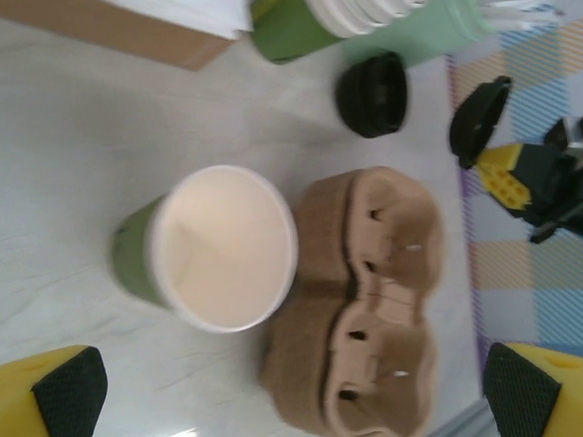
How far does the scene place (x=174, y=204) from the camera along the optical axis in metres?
0.187

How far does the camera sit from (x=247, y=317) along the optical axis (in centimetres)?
21.3

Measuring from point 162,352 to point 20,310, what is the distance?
0.319ft

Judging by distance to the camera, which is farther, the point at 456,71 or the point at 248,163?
the point at 456,71

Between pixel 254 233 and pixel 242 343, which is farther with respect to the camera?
pixel 242 343

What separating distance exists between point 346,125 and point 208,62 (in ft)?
0.674

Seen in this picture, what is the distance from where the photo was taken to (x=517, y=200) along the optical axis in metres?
0.379

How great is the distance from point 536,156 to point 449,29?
16.4 centimetres

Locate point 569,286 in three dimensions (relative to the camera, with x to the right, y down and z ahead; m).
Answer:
(0.452, 0.110, 0.630)

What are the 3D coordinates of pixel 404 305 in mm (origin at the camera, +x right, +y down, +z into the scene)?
(88, 68, 307)

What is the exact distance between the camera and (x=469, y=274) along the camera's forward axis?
0.742m

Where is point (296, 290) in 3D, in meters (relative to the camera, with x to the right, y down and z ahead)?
(0.005, 0.070, 0.384)

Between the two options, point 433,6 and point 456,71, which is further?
point 456,71

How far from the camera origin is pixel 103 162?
0.892 ft

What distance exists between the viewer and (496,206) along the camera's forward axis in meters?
0.713

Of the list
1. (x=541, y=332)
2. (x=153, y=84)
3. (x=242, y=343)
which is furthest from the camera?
(x=541, y=332)

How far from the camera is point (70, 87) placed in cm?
26.2

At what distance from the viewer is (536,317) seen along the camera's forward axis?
2.167 feet

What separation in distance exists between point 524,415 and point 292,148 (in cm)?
34.8

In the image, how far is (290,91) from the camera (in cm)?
41.4

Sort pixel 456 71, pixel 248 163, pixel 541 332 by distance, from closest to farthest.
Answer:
pixel 248 163 < pixel 541 332 < pixel 456 71

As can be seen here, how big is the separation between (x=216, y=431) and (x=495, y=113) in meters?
0.366

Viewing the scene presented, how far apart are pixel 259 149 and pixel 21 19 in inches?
7.87
